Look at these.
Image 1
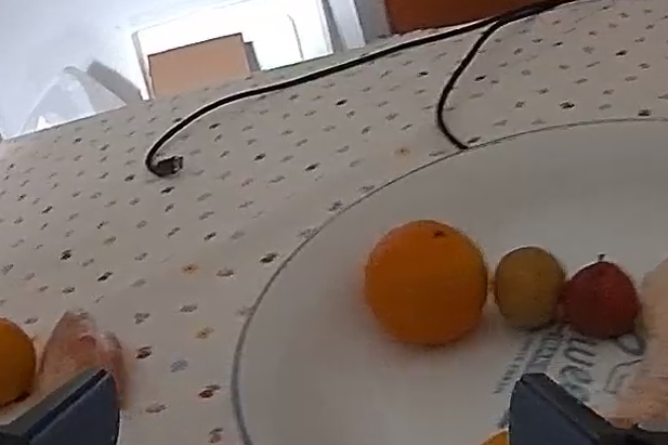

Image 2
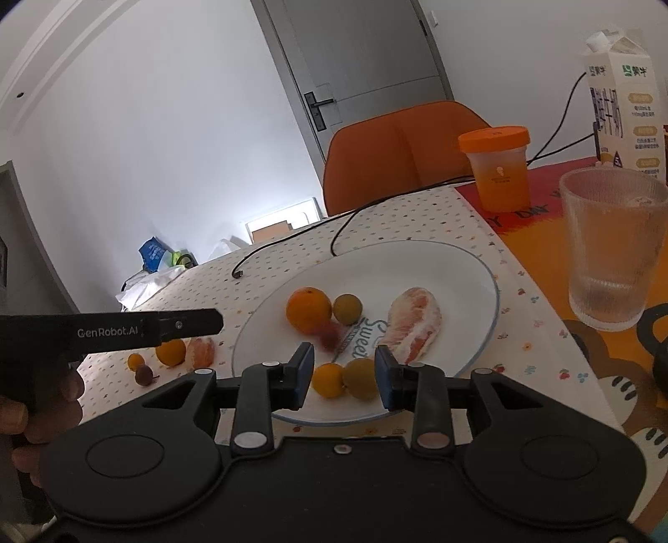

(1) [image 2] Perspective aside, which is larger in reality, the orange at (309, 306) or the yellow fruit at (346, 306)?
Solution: The orange.
